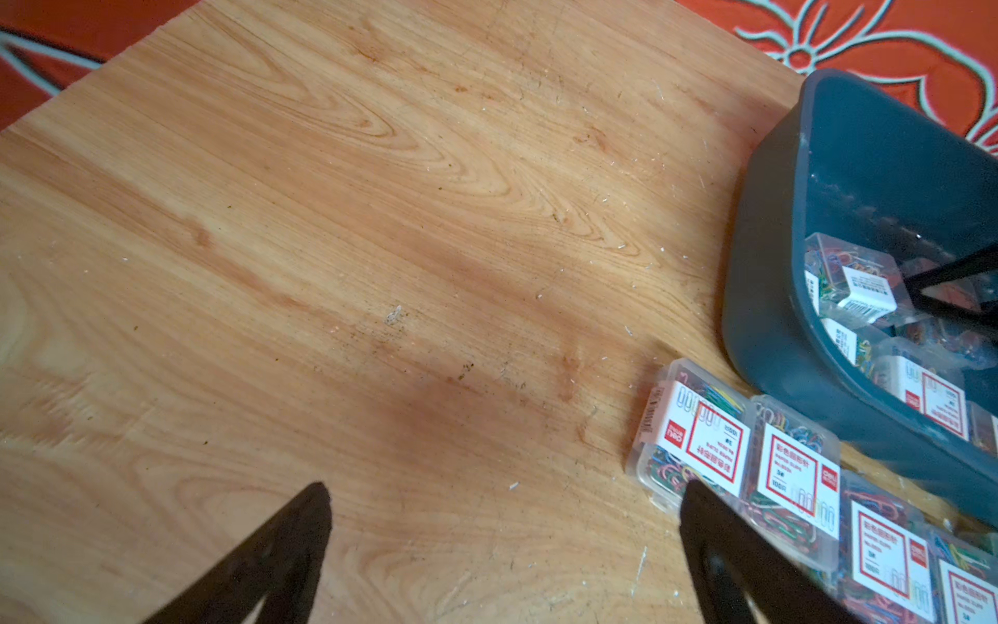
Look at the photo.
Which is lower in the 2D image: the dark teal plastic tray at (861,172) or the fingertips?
In the 2D image, the fingertips appear lower than the dark teal plastic tray at (861,172).
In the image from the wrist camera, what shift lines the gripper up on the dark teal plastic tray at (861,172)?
Shift it 30.2 centimeters right and 4.6 centimeters up.
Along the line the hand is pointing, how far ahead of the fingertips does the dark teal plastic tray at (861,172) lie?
Looks like 24.8 centimeters.
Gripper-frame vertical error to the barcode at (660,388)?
Move the gripper 4.0 centimeters down.
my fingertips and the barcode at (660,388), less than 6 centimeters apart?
no
